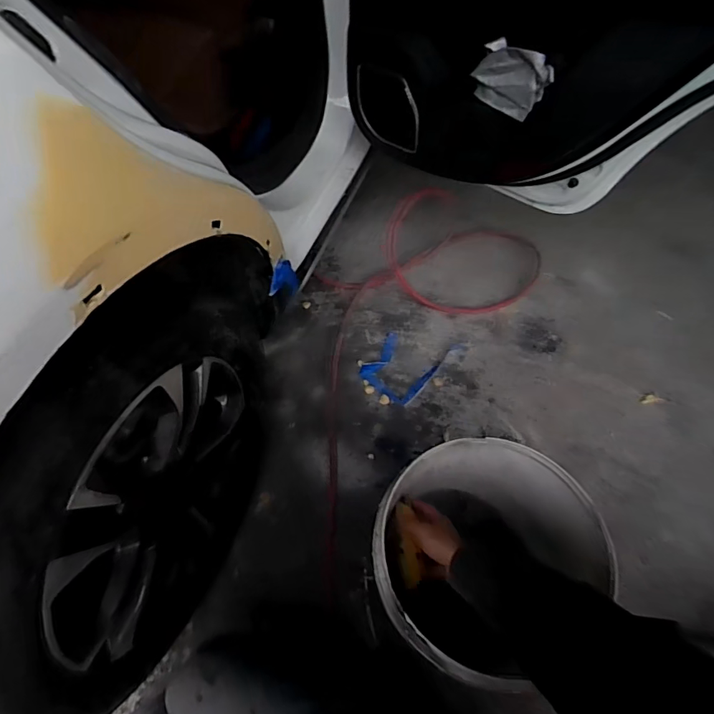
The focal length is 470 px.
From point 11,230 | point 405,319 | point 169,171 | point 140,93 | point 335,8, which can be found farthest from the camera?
point 405,319

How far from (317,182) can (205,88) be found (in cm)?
32.7

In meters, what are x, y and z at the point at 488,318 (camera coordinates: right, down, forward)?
(0.348, -0.101, 1.235)

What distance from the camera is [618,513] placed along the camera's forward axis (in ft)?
3.104

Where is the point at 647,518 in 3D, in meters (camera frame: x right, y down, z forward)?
(0.576, 0.321, 0.930)

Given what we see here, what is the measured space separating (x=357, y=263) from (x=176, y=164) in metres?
0.907

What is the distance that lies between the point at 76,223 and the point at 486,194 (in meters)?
1.339

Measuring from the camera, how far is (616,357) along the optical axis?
1086 millimetres

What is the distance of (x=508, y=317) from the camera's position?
4.050 ft

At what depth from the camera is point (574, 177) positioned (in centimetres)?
88.1

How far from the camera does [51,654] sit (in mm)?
496

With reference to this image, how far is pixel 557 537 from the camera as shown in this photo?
734mm

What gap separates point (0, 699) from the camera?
435 mm

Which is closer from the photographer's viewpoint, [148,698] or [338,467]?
[148,698]

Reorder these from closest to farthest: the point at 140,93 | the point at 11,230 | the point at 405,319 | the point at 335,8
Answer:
1. the point at 11,230
2. the point at 140,93
3. the point at 335,8
4. the point at 405,319

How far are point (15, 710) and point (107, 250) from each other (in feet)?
1.493

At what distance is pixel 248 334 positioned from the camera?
29.85 inches

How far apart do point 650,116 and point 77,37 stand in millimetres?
757

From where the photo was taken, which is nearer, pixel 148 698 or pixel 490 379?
pixel 148 698

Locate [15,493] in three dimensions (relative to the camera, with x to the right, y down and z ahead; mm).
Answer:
(-292, 116, 400)

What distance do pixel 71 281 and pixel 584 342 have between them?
1.135 metres

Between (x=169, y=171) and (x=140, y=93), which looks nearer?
(x=169, y=171)

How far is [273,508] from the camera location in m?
0.973
